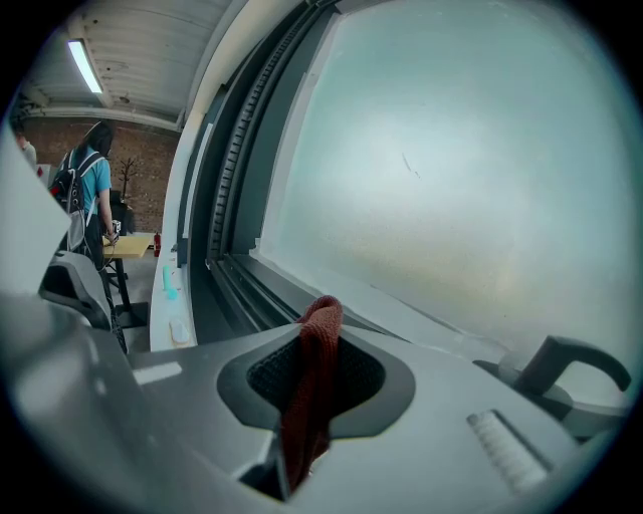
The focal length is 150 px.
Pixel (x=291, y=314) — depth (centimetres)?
It's roughly 13.5 centimetres from the lens.
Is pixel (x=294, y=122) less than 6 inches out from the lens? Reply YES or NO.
NO
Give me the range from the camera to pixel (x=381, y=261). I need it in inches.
5.4 inches.
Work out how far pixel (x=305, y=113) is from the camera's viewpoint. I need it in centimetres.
Somewhere near 20.9 centimetres.
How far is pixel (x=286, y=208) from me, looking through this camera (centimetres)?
22.9 centimetres, roughly.
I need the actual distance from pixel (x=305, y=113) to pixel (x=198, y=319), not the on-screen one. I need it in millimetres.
~459 millimetres
